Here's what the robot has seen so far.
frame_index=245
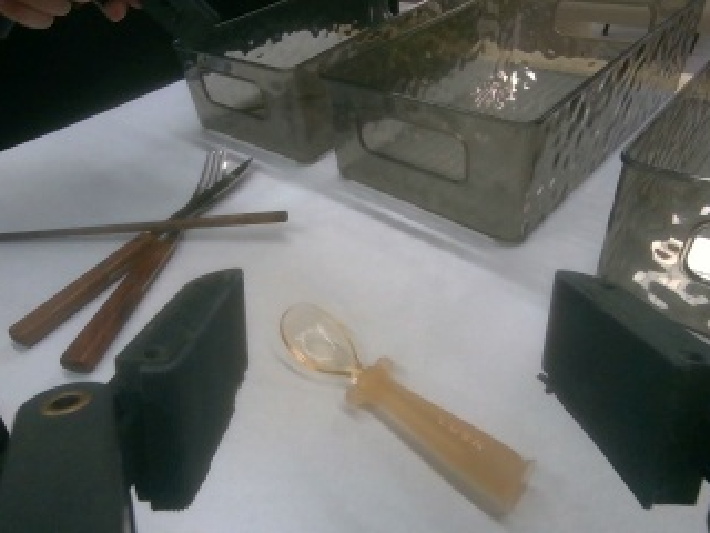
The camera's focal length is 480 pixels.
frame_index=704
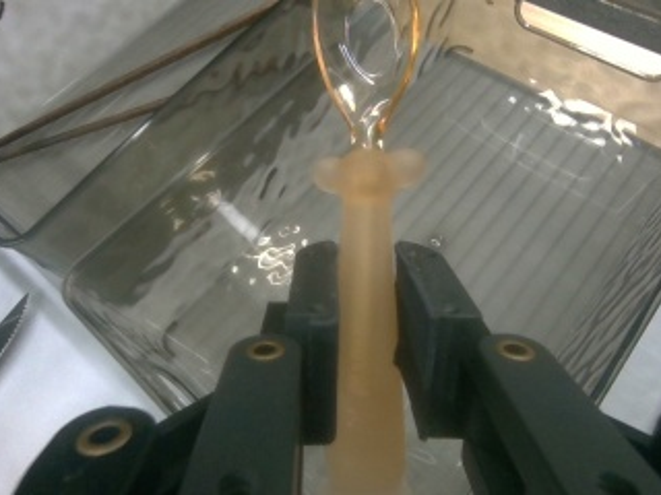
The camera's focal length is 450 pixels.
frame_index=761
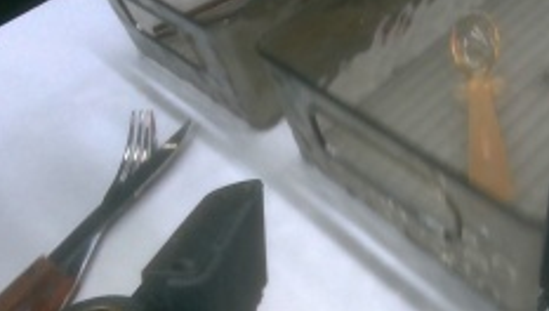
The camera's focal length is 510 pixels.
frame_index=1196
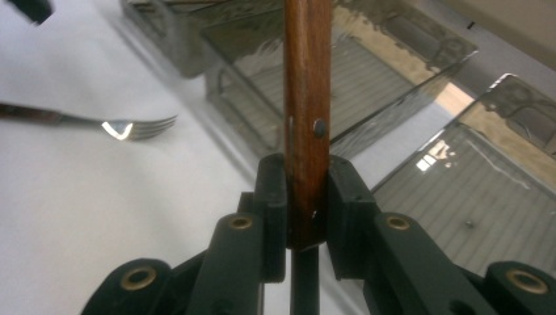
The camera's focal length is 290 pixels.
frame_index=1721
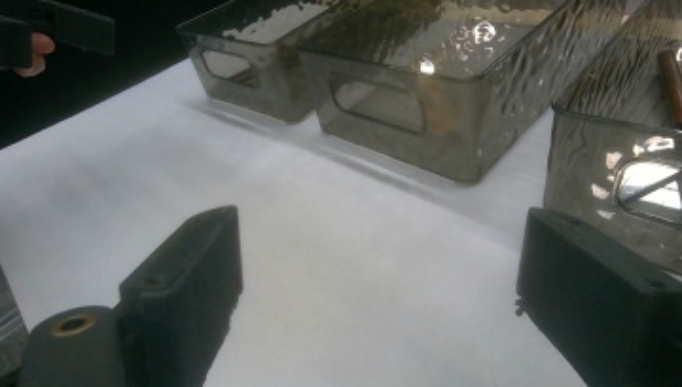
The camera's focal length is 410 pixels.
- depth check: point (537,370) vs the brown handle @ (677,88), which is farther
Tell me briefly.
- That would be the brown handle @ (677,88).
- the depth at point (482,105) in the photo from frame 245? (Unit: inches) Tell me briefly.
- Close to 16.5 in.
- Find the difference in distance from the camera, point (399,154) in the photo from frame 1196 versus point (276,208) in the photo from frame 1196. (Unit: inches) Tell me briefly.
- Approximately 9.4 in.
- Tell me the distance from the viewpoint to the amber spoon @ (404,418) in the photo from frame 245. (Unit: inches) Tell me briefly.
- The amber spoon @ (404,418) in the photo from frame 245 sits about 7.9 in away.
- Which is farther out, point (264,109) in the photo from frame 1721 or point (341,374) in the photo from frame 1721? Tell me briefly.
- Point (264,109) in the photo from frame 1721 is further.
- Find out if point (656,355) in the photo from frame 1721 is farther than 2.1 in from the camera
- Yes
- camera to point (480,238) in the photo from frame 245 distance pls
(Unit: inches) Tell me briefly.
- Its depth is about 11.4 in.
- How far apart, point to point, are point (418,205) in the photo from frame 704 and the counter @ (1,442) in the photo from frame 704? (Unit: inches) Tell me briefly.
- Estimated: 9.1 in.
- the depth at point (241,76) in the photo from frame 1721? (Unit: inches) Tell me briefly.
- Looks like 15.3 in.
